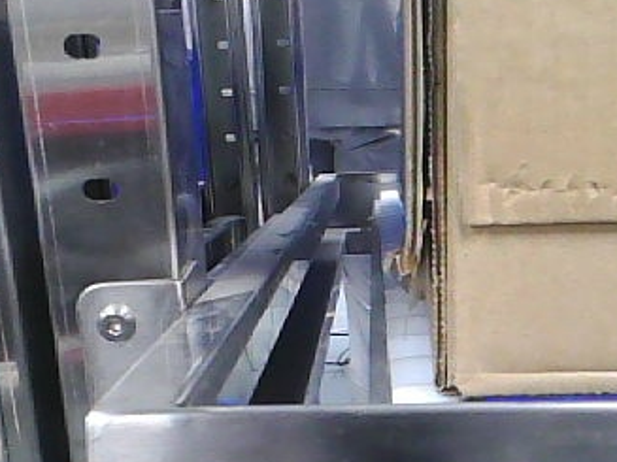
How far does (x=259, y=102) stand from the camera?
85.8cm

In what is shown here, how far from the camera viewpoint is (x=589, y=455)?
0.669 ft

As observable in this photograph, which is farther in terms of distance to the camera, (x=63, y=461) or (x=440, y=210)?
(x=63, y=461)

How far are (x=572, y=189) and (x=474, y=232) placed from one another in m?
0.024

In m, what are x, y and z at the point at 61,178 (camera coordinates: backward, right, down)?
(-0.315, -0.083, -0.018)

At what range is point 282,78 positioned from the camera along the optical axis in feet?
2.911

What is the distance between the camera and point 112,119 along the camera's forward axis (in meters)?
0.309

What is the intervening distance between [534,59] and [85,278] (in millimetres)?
179

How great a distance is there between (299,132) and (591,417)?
2.340 feet

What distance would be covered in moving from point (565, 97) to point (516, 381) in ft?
0.220

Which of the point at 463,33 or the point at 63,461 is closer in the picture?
the point at 463,33

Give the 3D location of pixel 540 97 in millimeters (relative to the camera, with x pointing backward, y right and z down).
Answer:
(-215, 53, -31)

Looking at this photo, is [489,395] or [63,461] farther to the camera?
[63,461]

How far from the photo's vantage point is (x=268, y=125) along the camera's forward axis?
2.876 feet

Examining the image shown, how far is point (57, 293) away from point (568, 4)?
201mm

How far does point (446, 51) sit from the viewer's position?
8.74 inches

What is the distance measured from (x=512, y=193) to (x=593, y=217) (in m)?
0.020

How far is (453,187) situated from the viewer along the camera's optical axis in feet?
0.726

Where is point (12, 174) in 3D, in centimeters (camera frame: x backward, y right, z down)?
(-31.3, -9.9, -1.9)

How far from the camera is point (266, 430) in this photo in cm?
20.0

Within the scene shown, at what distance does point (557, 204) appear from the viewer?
21.6cm
